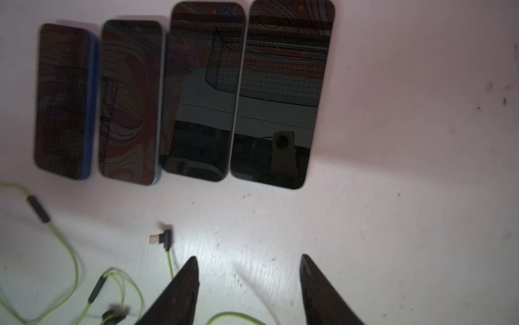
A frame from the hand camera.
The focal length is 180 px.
Q: At what distance from the camera does the plug at (165, 238) appear?
A: Approximately 19.0 cm
Q: In the gripper's own coordinates, how far up or down is the black phone at (204, 50) from its approach axis?
A: Up 9.9 cm
Q: What lateral offset separates the plug at (165, 238) from the gripper's fingertips?
A: Left 9.1 cm
Q: What is the depth gap between the gripper fingertips and the black phone at (204, 50), along the approach direction only?
A: Approximately 13.1 cm
Q: How far apart sideways are the gripper tips and the black phone at (204, 50), and in what direction?
A: Left 4.4 cm
